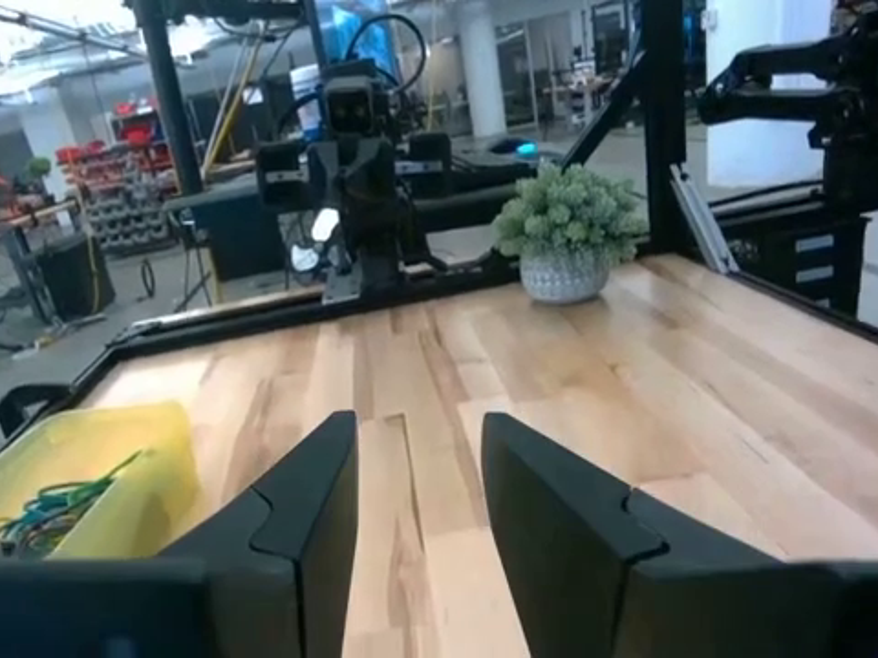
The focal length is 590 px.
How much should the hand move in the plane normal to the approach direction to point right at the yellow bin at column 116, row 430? Left 17.3 cm, then down 13.3 cm.
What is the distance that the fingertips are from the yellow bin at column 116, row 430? 32.5 cm.
